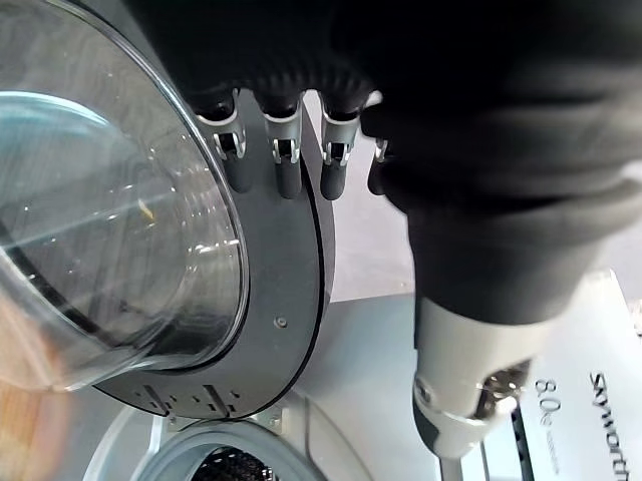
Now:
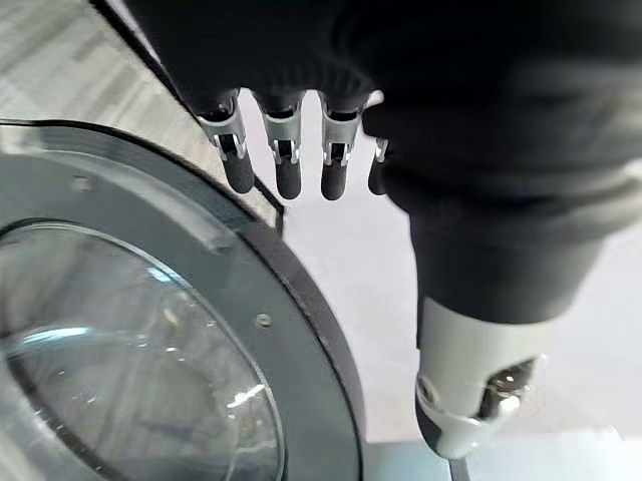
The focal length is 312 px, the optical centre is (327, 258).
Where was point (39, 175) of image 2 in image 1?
out of view
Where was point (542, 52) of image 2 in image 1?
on the gripper
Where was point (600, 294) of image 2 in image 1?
hidden
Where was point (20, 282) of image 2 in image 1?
out of view
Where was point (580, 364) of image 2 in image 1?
hidden
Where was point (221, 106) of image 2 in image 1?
on the gripper
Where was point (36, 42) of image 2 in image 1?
out of view
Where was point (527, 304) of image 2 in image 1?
on the gripper
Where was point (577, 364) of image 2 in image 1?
hidden
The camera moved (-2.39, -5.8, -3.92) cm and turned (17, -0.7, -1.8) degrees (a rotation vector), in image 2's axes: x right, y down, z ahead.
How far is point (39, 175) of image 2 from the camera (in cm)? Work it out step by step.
Match in image 1: out of view, so can't triangulate
Depth ≈ 17.1 cm
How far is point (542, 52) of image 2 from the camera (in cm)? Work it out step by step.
Match in image 1: it moves with the camera, so can't triangulate
Depth ≈ 4.4 cm
